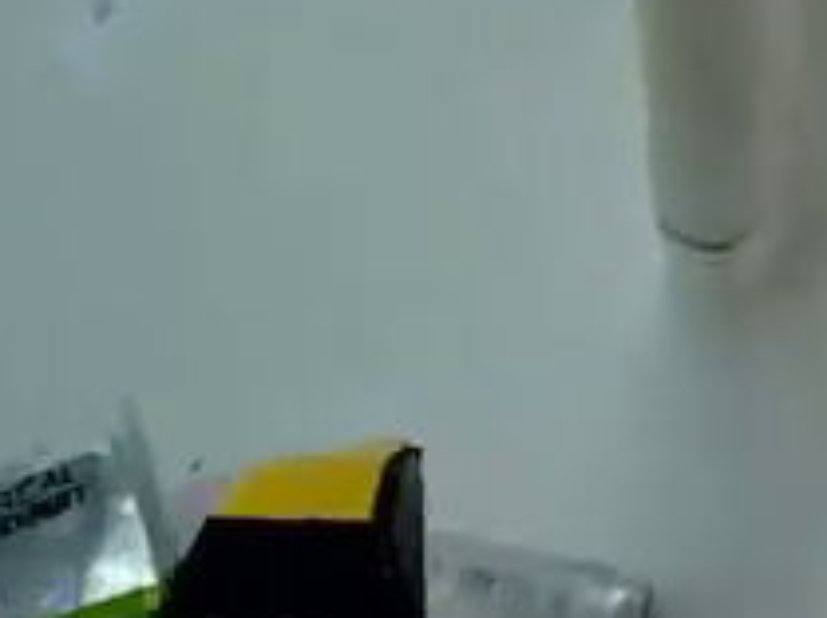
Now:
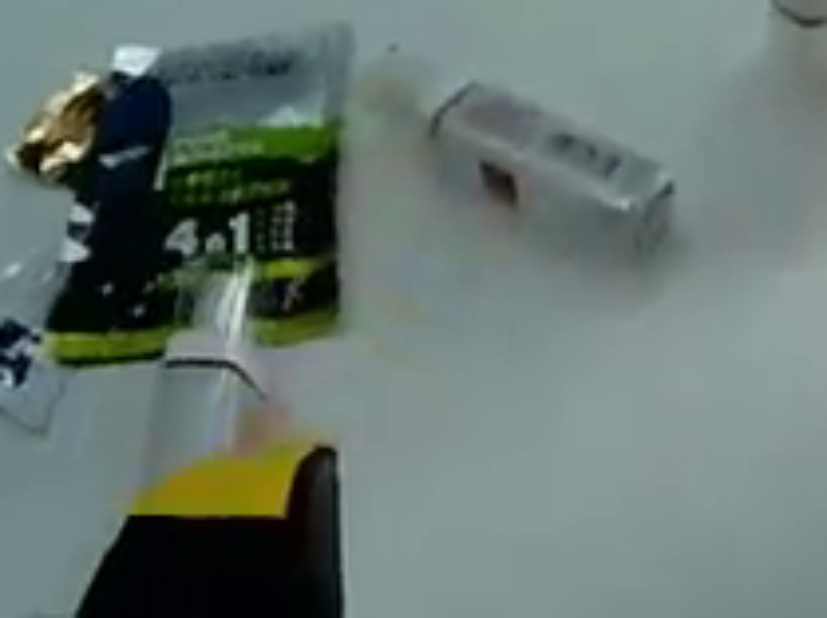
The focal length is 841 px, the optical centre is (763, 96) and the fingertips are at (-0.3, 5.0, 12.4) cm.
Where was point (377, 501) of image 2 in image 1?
out of view
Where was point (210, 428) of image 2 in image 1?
out of view
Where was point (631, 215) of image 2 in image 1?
out of view
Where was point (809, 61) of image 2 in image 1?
[726, 288]
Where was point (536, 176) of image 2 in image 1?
out of view
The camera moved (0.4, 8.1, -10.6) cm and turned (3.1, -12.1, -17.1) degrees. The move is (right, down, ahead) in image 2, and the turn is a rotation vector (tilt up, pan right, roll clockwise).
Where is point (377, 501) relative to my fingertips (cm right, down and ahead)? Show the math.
Match in image 1: out of view, so can't triangulate
Depth ≈ 19.1 cm
Right of the camera ≈ -10.5 cm
Down from the camera ≈ 10.9 cm
Offset = (right, down, depth) − fingertips = (-10.5, 10.9, 19.1) − (-0.3, 5.0, 12.4) = (-10.2, 5.9, 6.7) cm
Would the fingertips close on that exact spot? no
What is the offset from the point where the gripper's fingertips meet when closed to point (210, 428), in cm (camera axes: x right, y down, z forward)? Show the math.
Match in image 1: out of view, so can't triangulate
Depth ≈ 17.0 cm
Right of the camera ≈ -14.3 cm
Down from the camera ≈ 8.6 cm
Offset = (right, down, depth) − fingertips = (-14.3, 8.6, 17.0) − (-0.3, 5.0, 12.4) = (-14.0, 3.6, 4.6) cm
Would the fingertips close on that exact spot? no
